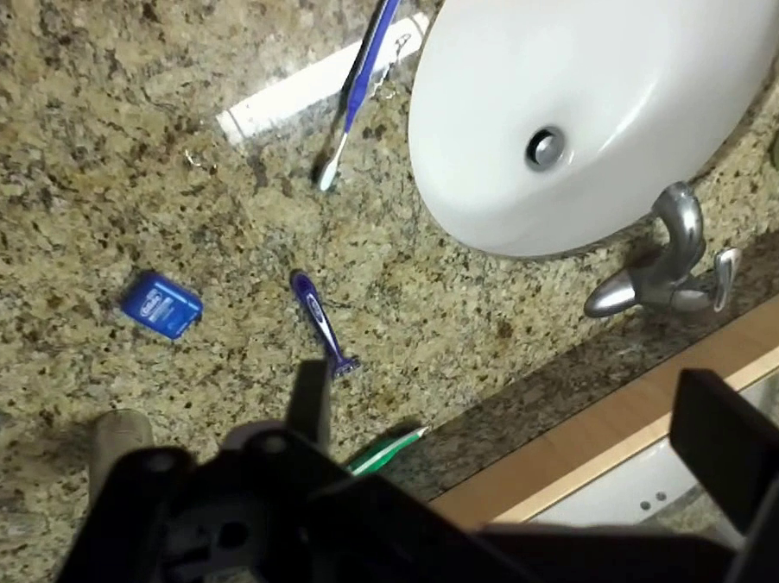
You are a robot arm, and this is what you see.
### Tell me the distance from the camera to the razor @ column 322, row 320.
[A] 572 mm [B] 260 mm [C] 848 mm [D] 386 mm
[A]

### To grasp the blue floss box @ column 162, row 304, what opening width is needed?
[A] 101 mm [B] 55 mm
[B]

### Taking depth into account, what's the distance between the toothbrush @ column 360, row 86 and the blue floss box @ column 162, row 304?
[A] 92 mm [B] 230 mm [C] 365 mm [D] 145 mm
[B]

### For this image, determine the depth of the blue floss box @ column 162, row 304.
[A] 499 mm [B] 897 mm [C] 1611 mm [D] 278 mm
[A]

